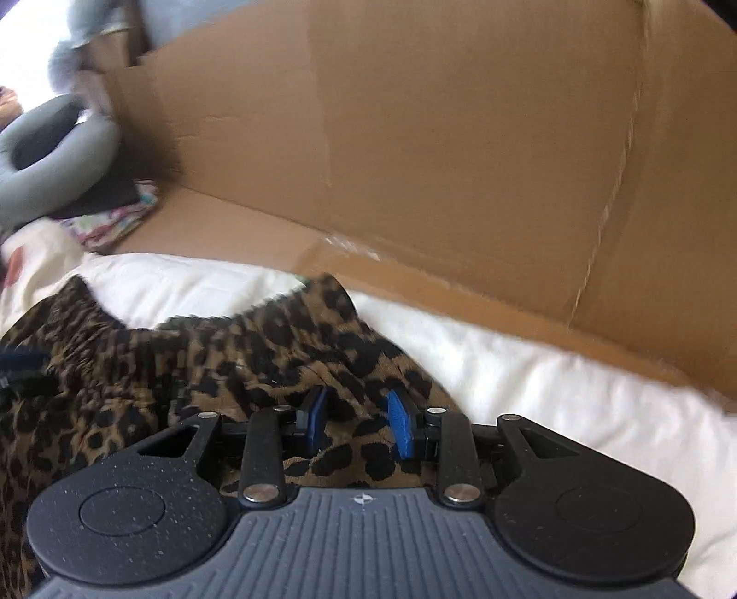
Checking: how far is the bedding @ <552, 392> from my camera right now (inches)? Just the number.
6.1

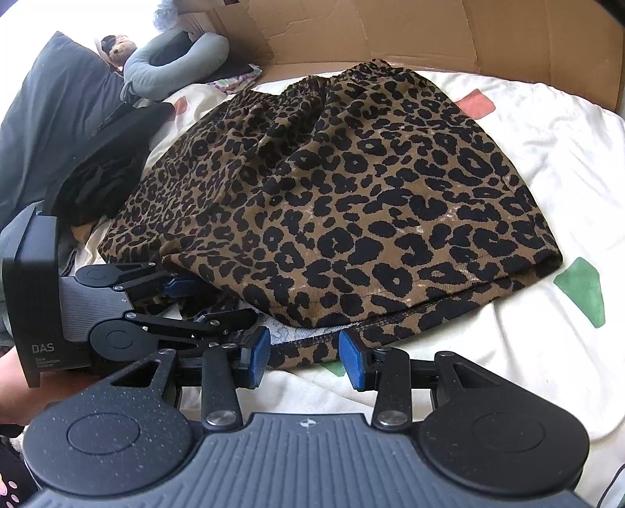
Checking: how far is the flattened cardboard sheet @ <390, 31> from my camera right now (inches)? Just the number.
14.1

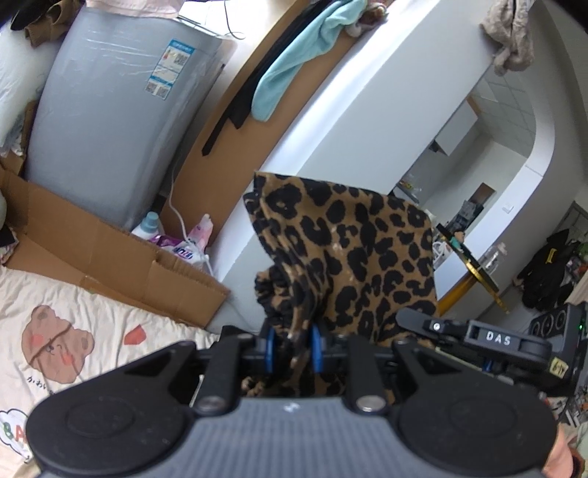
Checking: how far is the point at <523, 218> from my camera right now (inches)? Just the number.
55.9

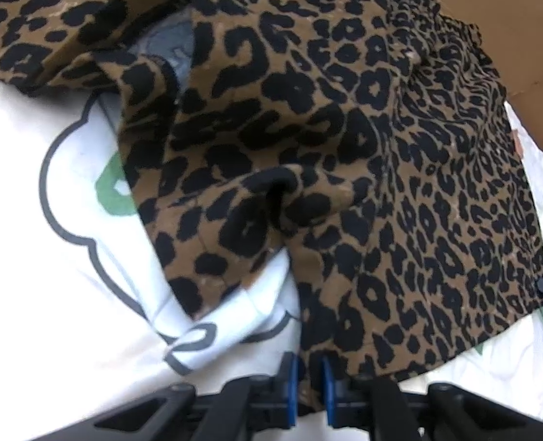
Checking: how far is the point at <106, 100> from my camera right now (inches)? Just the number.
5.9

